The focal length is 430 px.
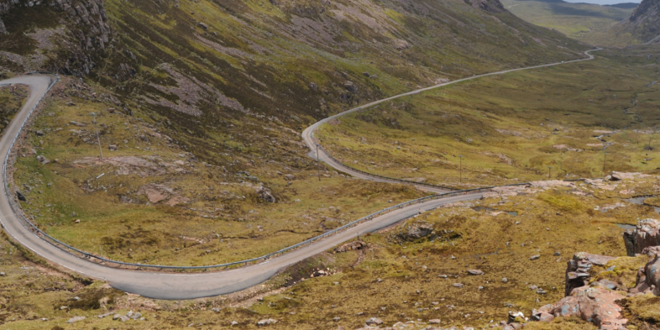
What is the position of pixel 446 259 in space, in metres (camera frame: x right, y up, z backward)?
(20.07, -16.27, -72.52)

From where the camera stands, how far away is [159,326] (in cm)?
4558

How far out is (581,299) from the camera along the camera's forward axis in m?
31.2

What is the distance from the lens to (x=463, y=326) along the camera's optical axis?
39788 millimetres

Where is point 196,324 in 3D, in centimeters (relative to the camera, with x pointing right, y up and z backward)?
(-1414, -1700, -4707)

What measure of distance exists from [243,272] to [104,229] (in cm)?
2543

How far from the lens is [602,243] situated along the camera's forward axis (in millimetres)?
71690

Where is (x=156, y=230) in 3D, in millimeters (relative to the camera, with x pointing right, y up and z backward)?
(-29111, -11054, -74759)

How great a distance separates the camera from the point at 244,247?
72.9m

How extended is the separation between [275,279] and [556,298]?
37.1 meters

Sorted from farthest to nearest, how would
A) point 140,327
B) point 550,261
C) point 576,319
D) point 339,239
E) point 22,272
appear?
point 339,239
point 550,261
point 22,272
point 140,327
point 576,319

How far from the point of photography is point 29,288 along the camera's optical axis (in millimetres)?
52033

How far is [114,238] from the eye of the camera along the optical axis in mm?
69154

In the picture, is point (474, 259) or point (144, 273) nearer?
point (144, 273)

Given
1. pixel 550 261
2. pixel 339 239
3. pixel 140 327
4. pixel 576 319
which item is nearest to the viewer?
pixel 576 319

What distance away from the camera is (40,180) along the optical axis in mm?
79219

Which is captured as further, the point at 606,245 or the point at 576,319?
the point at 606,245

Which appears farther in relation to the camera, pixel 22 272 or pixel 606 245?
pixel 606 245

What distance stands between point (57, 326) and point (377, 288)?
36.6m

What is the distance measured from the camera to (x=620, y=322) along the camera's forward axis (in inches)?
1063

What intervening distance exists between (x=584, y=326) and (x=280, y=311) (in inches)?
1384

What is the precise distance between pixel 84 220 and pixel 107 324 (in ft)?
115

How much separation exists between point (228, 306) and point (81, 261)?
22.6 m
